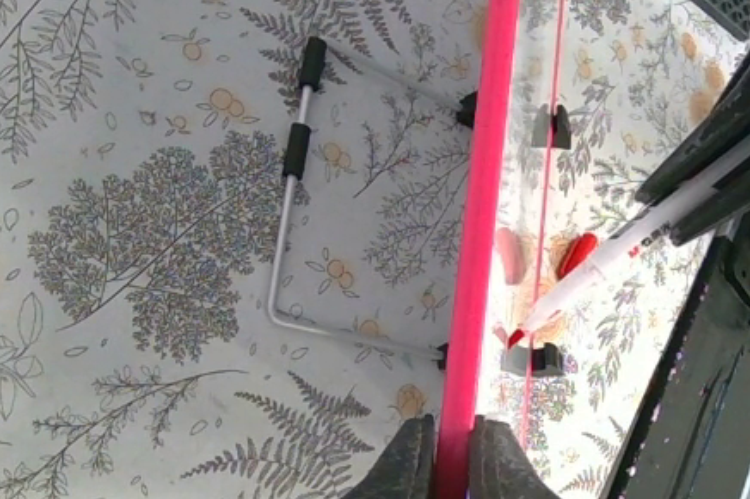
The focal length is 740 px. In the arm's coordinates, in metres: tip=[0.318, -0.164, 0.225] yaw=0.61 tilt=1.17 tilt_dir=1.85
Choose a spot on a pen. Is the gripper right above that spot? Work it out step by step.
Pen: at (657, 215)
Spot straight below the gripper: (161, 457)
Gap right in the picture ≈ 0.076 m
Gap up in the picture ≈ 0.067 m
Picture right, in the arm's axes = (cos(yaw), sin(yaw)) = (cos(0.61), sin(0.61)) = (0.820, 0.573)
Picture up, in the arm's axes = (-sin(yaw), cos(yaw)) = (-0.573, 0.820)
Move = gap right × picture right + gap up × picture up = 0.076 × (0.820, 0.573) + 0.067 × (-0.573, 0.820) = (0.024, 0.098) m
New position = tip + move = (0.318, -0.164) + (0.024, 0.098) = (0.342, -0.066) m
Length of the move = √(0.024² + 0.098²) = 0.101 m
Lined up (within 0.02 m)? 0.101 ≥ 0.02, so no
